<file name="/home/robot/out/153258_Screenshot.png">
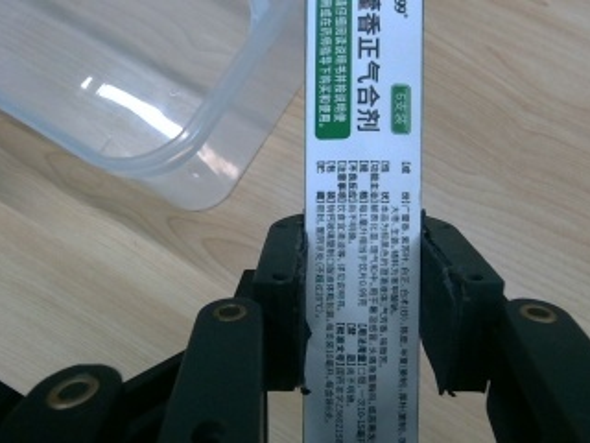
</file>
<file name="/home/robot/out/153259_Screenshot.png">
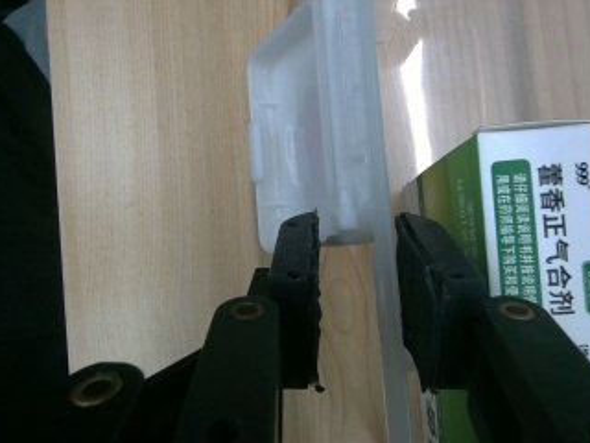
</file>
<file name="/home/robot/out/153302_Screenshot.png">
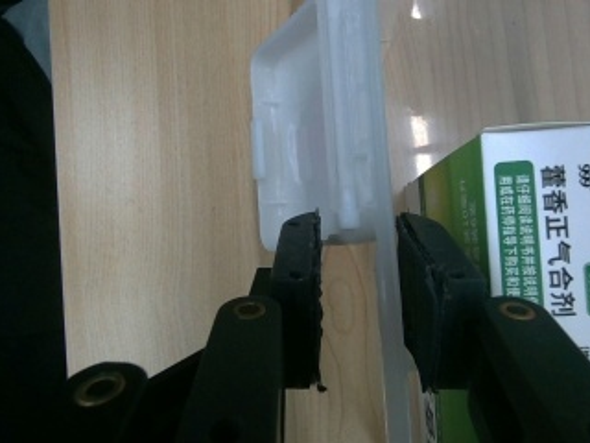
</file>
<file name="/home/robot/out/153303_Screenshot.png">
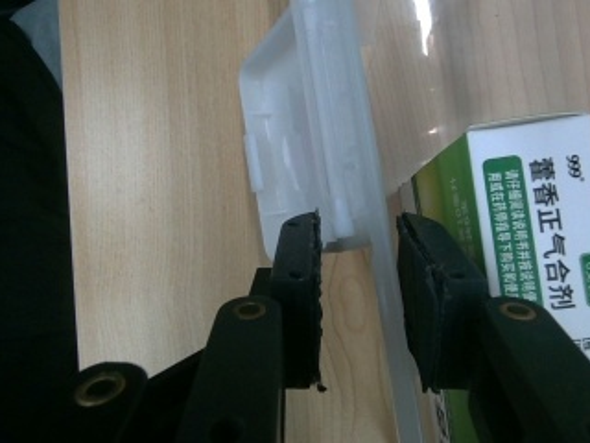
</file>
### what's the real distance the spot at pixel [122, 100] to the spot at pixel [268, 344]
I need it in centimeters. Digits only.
17.5

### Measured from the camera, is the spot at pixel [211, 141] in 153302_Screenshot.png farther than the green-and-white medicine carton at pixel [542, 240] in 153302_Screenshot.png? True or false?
true

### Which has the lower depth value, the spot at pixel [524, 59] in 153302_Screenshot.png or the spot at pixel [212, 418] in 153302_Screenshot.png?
spot at pixel [212, 418] in 153302_Screenshot.png

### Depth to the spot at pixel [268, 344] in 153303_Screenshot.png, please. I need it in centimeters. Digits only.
6.3

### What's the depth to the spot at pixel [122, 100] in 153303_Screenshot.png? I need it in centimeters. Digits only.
19.8

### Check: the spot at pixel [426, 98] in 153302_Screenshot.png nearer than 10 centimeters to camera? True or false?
false

